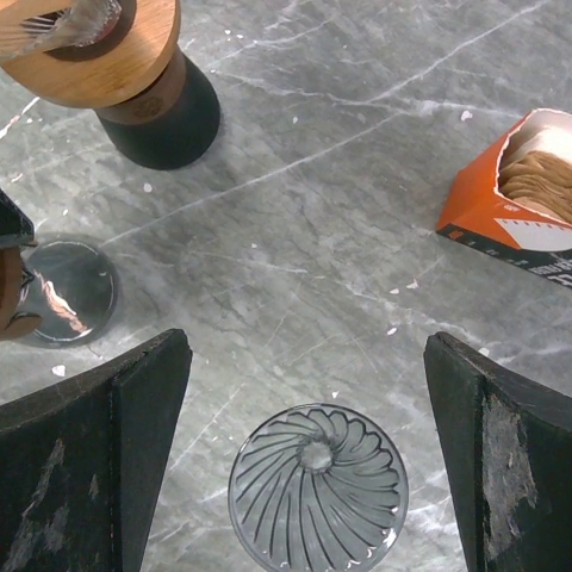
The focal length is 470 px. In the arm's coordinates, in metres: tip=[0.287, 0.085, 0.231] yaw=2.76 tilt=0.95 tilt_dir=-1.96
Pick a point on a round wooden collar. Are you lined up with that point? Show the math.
Round wooden collar: at (105, 80)
Going straight down, the gripper lands at: (316, 322)
Gap right in the picture ≈ -0.107 m
Gap up in the picture ≈ 0.123 m
Picture right, in the arm's axes = (cos(yaw), sin(yaw)) = (cos(2.76), sin(2.76)) = (-0.928, 0.372)
Picture up, in the arm's axes = (-sin(yaw), cos(yaw)) = (-0.372, -0.928)
Move = gap right · picture right + gap up · picture up = -0.107 · (-0.928, 0.372) + 0.123 · (-0.372, -0.928) = (0.054, -0.154) m
Target = tip + move = (0.287, 0.085) + (0.054, -0.154) = (0.341, -0.069) m
Length of the move = √(0.054² + (-0.154)²) = 0.163 m
Lined up (within 0.02 m)? 0.163 ≥ 0.02, so no
